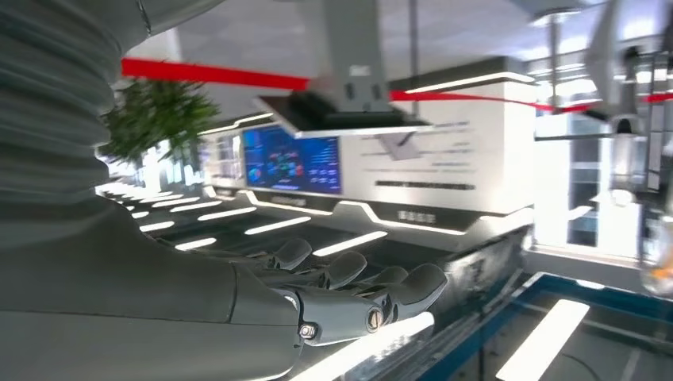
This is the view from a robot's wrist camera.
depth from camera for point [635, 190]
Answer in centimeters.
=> 125.5 centimeters
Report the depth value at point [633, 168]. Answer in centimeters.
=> 126.1 centimeters
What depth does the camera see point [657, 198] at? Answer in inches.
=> 47.1 inches
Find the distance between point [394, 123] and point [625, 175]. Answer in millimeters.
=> 930 millimeters
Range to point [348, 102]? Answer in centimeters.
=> 97.0 centimeters
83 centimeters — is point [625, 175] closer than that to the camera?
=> No
